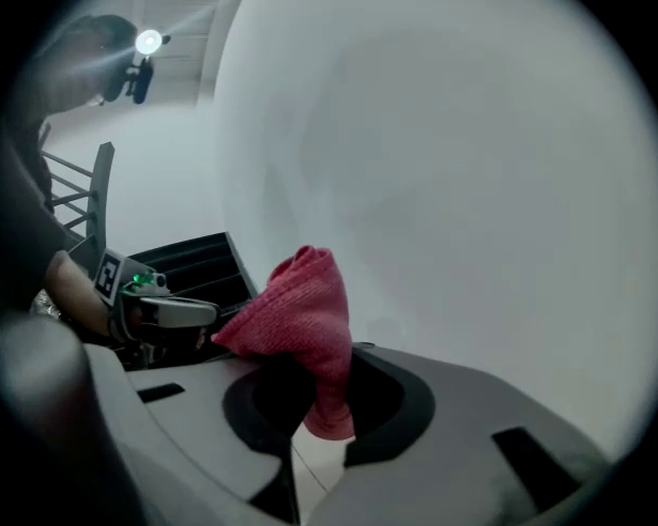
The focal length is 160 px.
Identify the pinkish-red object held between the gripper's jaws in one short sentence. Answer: It is a crumpled piece of textured cloth.
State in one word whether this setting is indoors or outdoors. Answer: Indoors
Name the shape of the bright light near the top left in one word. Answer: Round
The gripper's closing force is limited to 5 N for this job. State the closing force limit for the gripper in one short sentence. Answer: The closing force limit is 5 N.
How distant is the spot at pixel x=438, y=192 from the cloth at x=300, y=312? A rough figure will do. Answer: 12 centimeters
